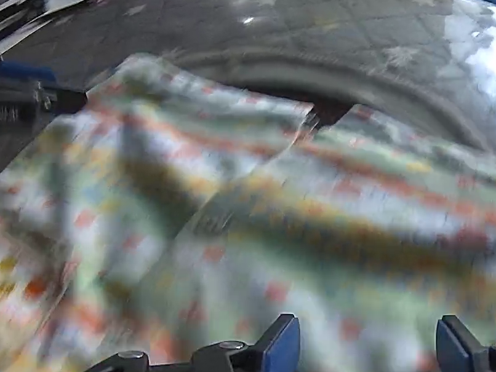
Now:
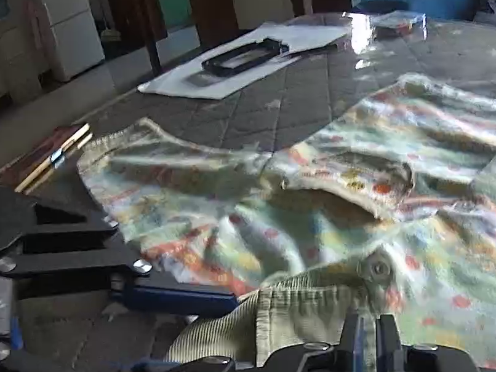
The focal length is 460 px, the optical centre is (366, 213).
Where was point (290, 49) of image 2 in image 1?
[50, 8]
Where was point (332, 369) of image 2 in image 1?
on the gripper
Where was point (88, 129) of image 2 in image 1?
out of view
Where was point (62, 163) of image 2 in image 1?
out of view
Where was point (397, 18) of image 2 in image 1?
out of view
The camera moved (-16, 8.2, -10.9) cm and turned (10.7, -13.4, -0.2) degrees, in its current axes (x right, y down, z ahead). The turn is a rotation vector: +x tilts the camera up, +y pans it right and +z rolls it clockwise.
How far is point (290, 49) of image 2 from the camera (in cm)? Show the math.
Match in image 1: (50, 8)
Lens distortion: too large to triangulate
Depth by eye: about 63.7 cm
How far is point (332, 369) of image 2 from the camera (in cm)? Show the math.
Match in image 1: it moves with the camera, so can't triangulate
Depth by eye: about 9.7 cm
